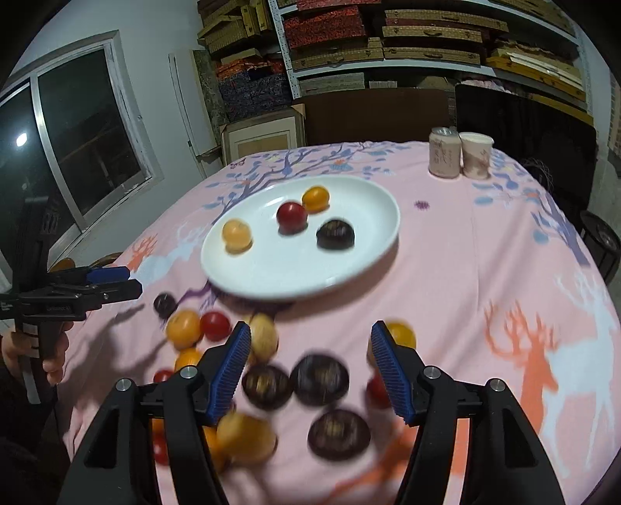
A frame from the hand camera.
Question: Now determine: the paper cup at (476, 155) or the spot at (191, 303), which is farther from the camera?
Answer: I think the paper cup at (476, 155).

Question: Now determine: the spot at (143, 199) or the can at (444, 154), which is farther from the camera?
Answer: I think the spot at (143, 199).

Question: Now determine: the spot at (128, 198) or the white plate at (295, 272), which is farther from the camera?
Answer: I think the spot at (128, 198).

